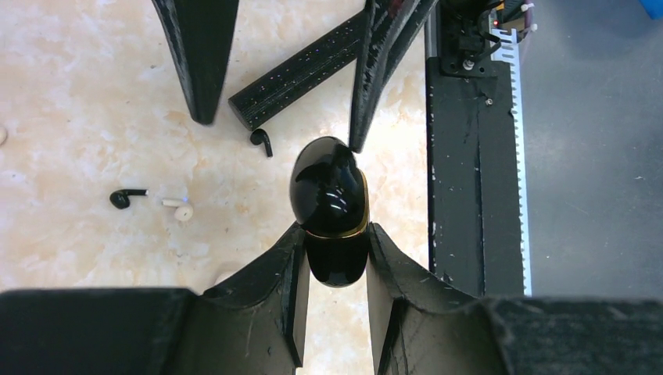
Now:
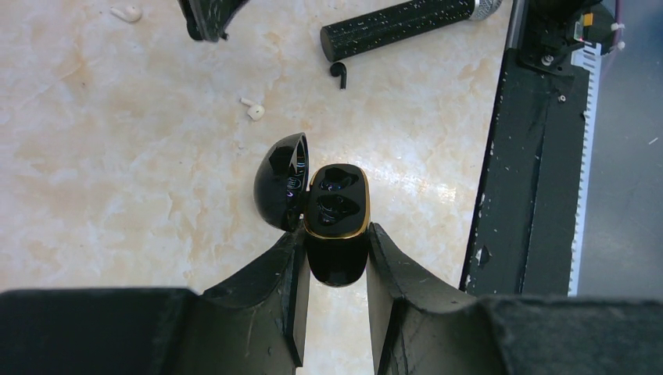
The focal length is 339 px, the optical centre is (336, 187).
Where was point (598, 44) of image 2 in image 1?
[513, 30]
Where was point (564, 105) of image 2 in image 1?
[492, 108]
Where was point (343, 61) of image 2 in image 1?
[262, 126]
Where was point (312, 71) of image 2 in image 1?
[231, 144]
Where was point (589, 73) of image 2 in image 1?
[509, 64]
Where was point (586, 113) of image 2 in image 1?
[513, 109]
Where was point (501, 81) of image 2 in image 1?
[429, 97]
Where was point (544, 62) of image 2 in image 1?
[466, 67]
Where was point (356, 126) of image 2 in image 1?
hidden
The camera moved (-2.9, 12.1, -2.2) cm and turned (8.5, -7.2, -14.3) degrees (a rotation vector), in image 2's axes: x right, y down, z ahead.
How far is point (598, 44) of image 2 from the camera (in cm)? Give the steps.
In image 1: (513, 30)
Lens distortion: small
Corrected for the turn = (513, 30) rotated by (-8.5, 7.2, 14.3) degrees = (590, 131)
Disparity in y = 131 - 44 = 87 px
Pixels from centre = 131 - 187 = -56 px
Depth = (focal length · move down - pixels from centre · move ahead) / disparity = (339 · 12.1 - (-56) · (-2.2)) / 87 = (4101.9 - 123.2) / 87 = 3978.7 / 87 = 45.7 cm
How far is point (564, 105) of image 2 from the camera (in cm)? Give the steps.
In image 1: (492, 108)
Lens distortion: small
Corrected for the turn = (492, 108) rotated by (-8.5, 7.2, 14.3) degrees = (553, 204)
Disparity in y = 204 - 105 = 99 px
Pixels from centre = 204 - 187 = 17 px
Depth = (focal length · move down - pixels from centre · move ahead) / disparity = (339 · 12.1 - 17 · (-2.2)) / 99 = (4101.9 - (-37.4)) / 99 = 4139.3 / 99 = 41.8 cm
